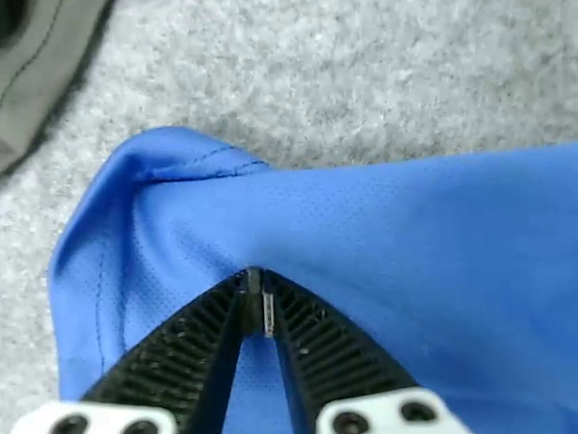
Question: How far does the blue shirt seen at column 392, row 234 lie from the point of view of this shot? A rough figure will do.
Answer: 124mm

Question: Is the point at column 190, row 319 nearer to the point the photo was taken from than the point at column 140, row 305?
Answer: Yes

Question: how far is the blue shirt seen at column 392, row 234 from the point at column 190, row 319 in real life
A rough figure will do.
Answer: 61mm

Question: Can you tell if the point at column 504, row 381 is more than 200mm away from the camera?
Answer: No

Question: So how far away from us is the point at column 226, row 271 in this picture? A rough figure will do.
Answer: 126mm

Question: Need depth of the point at column 231, row 242 from the camera. A rough figure will do.
Answer: 124mm

Question: At what distance from the camera does the point at column 83, row 105 appear? A rough figure will do.
Answer: 122mm

